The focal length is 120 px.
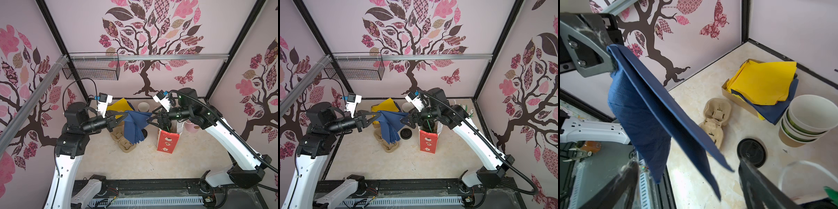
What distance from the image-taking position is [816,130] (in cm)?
28.6

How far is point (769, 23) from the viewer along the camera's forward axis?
61.3cm

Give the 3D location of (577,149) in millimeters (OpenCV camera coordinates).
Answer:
(-695, 243, 616)

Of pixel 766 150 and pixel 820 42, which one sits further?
pixel 820 42

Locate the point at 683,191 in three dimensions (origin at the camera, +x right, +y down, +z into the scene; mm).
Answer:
(-57, 294, 434)

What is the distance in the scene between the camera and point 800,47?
549mm

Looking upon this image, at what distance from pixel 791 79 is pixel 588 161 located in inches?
41.40

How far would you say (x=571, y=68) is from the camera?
0.141 m

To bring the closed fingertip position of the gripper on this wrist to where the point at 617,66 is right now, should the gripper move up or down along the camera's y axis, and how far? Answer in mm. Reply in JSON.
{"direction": "up", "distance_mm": 84}

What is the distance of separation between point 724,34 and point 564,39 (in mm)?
749

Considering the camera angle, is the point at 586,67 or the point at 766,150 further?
the point at 766,150

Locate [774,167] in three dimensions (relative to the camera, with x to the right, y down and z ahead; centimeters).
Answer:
(23.8, 18.5, 40.6)

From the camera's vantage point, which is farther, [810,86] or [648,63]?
[648,63]

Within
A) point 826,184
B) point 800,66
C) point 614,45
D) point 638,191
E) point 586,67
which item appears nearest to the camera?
point 614,45

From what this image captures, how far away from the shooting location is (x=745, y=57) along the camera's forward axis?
68.1 cm

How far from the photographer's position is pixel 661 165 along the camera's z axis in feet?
0.582

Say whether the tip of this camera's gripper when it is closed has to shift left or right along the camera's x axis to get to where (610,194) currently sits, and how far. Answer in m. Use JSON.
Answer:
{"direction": "left", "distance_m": 0.039}

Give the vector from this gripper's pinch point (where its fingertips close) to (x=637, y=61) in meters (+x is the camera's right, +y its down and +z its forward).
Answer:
(-0.054, -0.088, 0.017)

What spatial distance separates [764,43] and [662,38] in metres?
0.578

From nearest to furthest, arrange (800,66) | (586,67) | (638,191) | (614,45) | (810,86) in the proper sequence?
(614,45), (586,67), (638,191), (810,86), (800,66)

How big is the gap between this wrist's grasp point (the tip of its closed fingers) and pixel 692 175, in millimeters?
410

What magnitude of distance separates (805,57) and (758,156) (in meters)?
0.472

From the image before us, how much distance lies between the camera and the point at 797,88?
0.514 meters

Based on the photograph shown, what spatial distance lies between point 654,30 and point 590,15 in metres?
0.479

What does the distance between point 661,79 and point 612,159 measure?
48.7cm

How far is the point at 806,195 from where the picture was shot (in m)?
0.359

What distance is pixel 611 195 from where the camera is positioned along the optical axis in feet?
0.205
